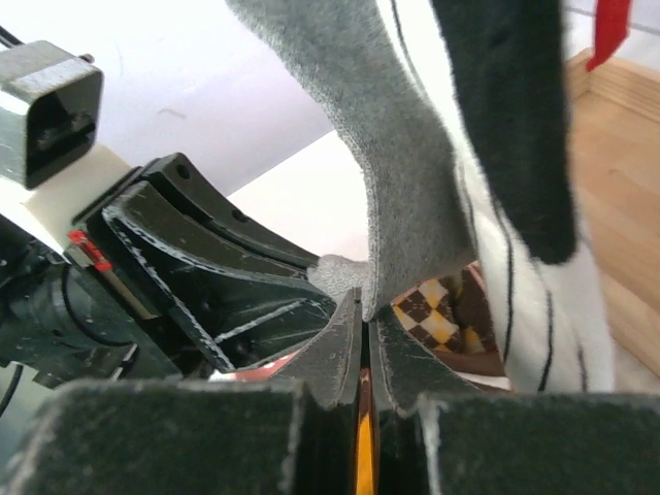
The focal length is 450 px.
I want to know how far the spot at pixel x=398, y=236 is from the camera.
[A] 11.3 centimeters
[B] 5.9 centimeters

A

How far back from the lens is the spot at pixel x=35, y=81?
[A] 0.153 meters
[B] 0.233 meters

A

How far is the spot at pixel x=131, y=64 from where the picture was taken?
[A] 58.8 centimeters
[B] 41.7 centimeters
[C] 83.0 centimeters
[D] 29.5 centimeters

A

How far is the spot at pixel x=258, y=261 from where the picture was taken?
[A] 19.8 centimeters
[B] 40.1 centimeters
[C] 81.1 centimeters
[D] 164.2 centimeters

A

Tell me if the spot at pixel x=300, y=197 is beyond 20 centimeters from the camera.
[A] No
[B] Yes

B

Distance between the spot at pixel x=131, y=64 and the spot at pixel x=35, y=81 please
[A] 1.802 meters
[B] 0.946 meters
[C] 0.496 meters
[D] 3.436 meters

C

